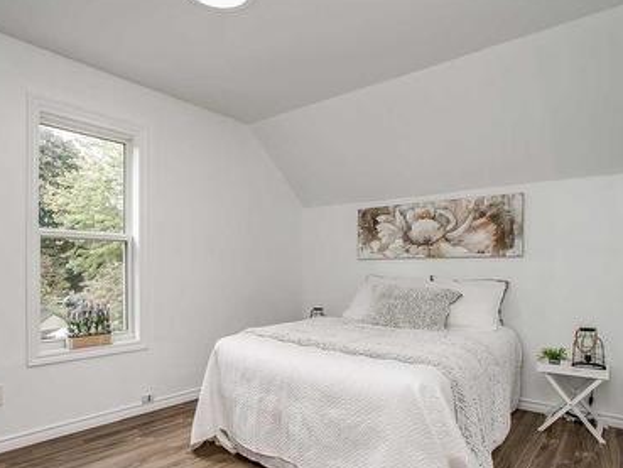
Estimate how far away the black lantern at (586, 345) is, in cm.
299.6
